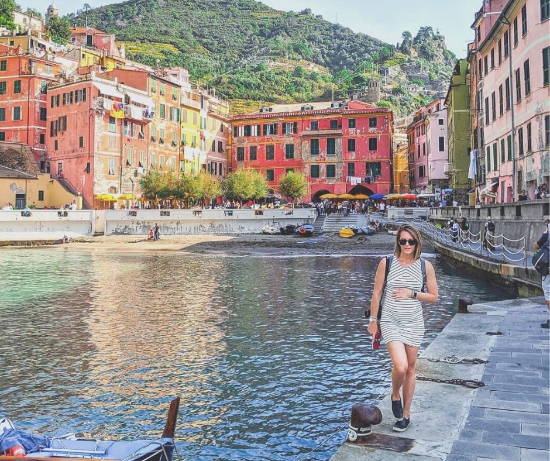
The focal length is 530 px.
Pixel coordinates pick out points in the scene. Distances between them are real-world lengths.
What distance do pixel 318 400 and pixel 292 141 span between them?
58.0 meters

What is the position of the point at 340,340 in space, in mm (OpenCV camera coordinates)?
(1490, 2506, 12078)

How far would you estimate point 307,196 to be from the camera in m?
63.7

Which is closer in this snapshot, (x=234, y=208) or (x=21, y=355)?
(x=21, y=355)

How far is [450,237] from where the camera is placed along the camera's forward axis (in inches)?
1135

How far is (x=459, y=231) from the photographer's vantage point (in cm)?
2884

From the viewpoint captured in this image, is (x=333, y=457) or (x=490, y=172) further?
(x=490, y=172)

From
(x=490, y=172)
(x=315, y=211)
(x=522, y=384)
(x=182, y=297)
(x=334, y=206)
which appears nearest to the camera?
(x=522, y=384)

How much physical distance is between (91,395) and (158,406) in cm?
130

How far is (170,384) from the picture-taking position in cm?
913

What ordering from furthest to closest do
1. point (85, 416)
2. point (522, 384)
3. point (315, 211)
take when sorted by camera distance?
point (315, 211) > point (85, 416) > point (522, 384)

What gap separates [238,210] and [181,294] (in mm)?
28733

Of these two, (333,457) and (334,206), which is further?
(334,206)

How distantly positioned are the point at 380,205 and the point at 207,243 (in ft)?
67.0

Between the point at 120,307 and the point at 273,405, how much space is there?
10347 millimetres

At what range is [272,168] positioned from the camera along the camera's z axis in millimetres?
65500

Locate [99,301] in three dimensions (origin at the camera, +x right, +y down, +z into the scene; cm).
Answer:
(-607, 245, 1825)

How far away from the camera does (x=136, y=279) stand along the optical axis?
78.9 ft

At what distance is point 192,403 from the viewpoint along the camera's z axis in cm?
816

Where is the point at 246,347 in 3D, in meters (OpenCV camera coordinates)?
(-0.63, 2.57, 11.59)

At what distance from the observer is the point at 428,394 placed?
20.6 feet

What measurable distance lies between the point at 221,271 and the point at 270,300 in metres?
9.31

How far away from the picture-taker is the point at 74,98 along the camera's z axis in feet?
170
